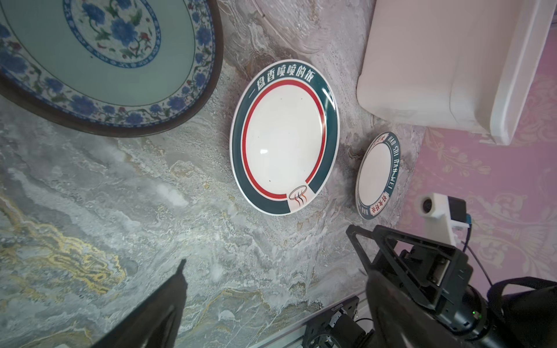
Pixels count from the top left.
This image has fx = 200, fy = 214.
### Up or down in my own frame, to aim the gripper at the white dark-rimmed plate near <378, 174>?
down

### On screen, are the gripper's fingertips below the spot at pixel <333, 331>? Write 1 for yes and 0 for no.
0

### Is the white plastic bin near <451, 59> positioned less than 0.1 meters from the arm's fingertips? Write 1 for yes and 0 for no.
0

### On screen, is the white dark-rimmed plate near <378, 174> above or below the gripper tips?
above

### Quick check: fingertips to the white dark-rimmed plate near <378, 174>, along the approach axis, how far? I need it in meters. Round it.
0.33

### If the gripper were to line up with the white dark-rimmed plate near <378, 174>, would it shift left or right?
right

